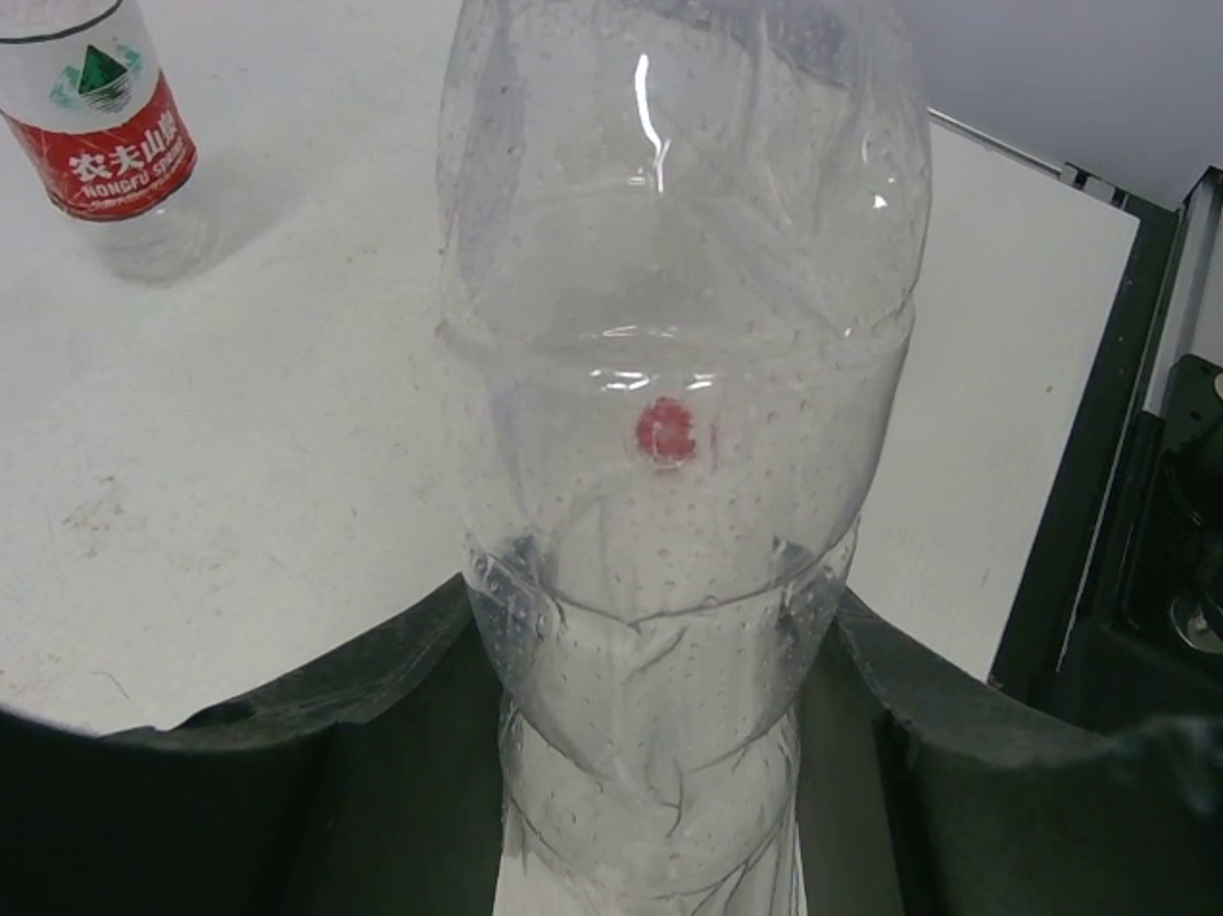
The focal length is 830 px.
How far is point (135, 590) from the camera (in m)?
0.320
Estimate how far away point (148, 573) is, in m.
0.324
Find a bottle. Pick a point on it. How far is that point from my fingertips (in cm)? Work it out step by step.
Where the fingertips would meet: at (655, 560), depth ≈ 14.9 cm
Bottle: at (58, 47), depth ≈ 30.1 cm
Forward = object depth - fingertip depth = 30.1 - 14.9 = 15.2 cm
Right of the fingertips ≈ -22.4 cm
Down from the fingertips ≈ -17.0 cm
Distance = √(forward² + right² + down²) = √(15.2² + (-22.4)² + (-17.0)²) = 32.0 cm
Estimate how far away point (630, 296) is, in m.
0.107
